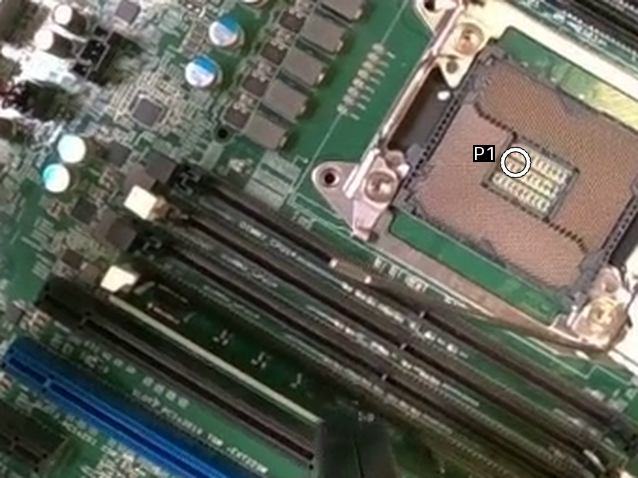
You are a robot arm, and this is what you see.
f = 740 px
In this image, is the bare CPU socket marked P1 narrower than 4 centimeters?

nope

